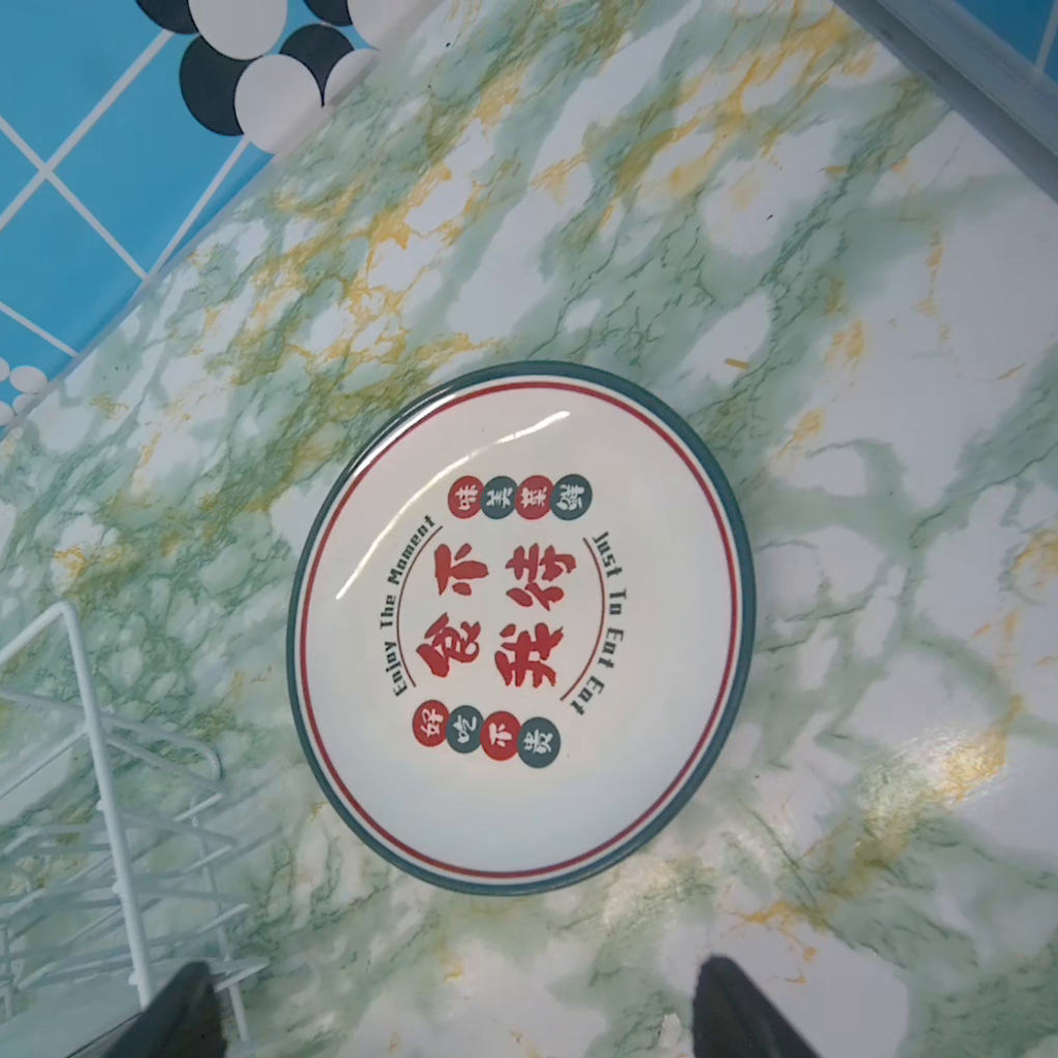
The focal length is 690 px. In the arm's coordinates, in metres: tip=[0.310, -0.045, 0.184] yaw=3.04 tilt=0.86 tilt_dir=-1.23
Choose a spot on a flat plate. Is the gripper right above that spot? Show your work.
Flat plate: pixel (523, 627)
Going straight down, the gripper lands at: (665, 887)
Offset right in the picture: about -0.047 m
Offset up in the picture: about 0.094 m
Picture right, in the arm's axes = (cos(yaw), sin(yaw)) = (cos(3.04), sin(3.04)) = (-0.995, 0.101)
Picture up, in the arm's axes = (-sin(yaw), cos(yaw)) = (-0.101, -0.995)
Move = offset right * picture right + offset up * picture up = -0.047 * (-0.995, 0.101) + 0.094 * (-0.101, -0.995) = (0.037, -0.098) m
Goal = tip + move = (0.310, -0.045) + (0.037, -0.098) = (0.347, -0.143) m
Length of the move = sqrt(0.037^2 + (-0.098)^2) = 0.105 m
Lined up (within 0.02 m)? 0.105 >= 0.02, so no
